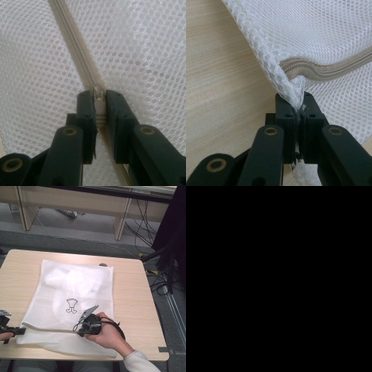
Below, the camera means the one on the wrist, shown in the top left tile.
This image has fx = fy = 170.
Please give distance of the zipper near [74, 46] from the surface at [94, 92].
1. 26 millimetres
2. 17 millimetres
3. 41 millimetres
3

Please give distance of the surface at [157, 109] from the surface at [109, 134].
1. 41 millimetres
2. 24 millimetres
1

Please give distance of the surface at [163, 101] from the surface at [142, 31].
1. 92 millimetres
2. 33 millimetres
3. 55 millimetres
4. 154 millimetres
3

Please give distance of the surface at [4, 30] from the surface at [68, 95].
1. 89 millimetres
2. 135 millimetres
1

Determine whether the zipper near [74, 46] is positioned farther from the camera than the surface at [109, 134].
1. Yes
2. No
1

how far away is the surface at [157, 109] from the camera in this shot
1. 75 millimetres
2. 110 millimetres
2

